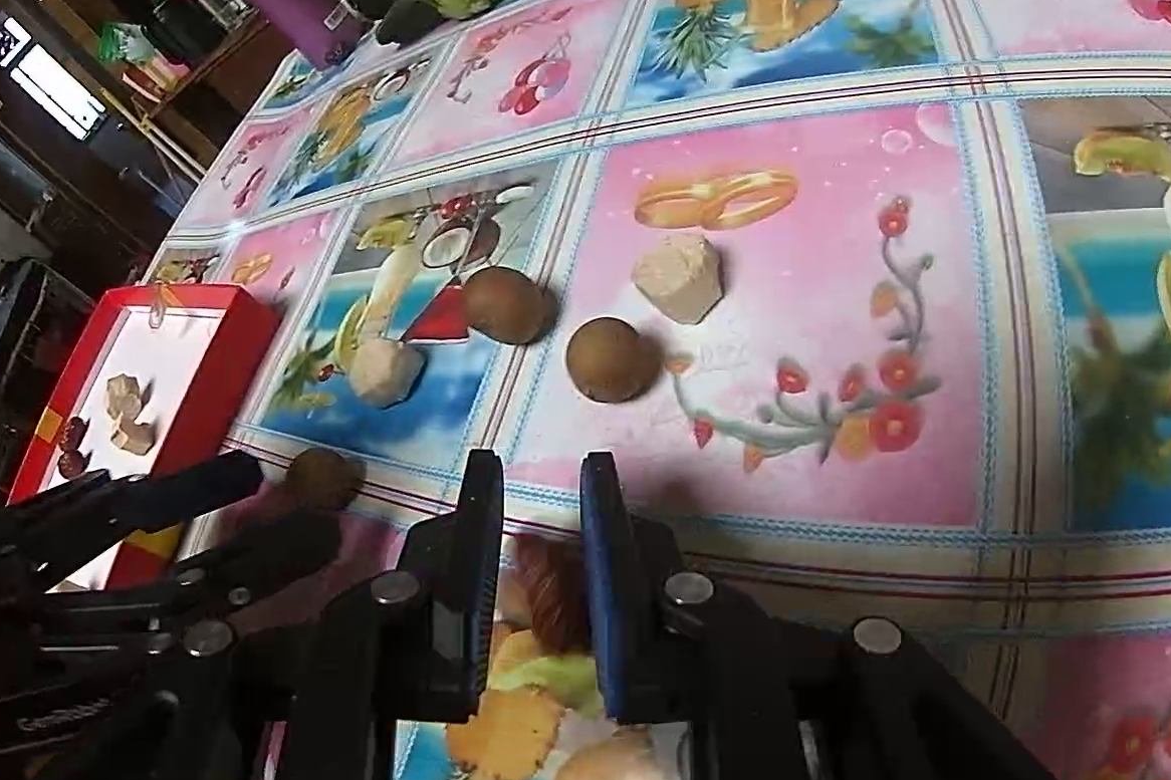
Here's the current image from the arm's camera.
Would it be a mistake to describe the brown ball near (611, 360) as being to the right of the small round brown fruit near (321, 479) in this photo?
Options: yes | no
no

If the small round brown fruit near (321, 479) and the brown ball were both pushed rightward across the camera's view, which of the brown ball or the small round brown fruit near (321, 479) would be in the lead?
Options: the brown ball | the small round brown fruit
the brown ball

